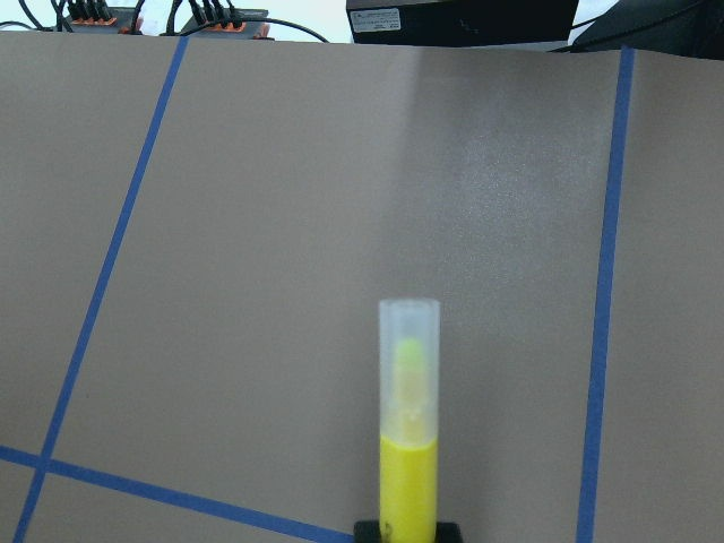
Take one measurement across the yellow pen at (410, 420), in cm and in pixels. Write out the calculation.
Physical span ≈ 1.5 cm
Opposite edges: (380, 420), (437, 420)
Apparent span = 437 - 380 = 57 px
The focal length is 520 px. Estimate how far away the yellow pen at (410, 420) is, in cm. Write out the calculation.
Depth = focal length * physical span / apparent span = 520 * 1.5 / 57 = 13.7 cm
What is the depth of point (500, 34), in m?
0.540
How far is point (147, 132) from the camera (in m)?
0.484
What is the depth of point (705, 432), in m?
0.341
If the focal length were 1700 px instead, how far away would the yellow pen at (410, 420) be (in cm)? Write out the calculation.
Depth = focal length * physical span / apparent span = 1700 * 1.5 / 57 = 44.7 cm
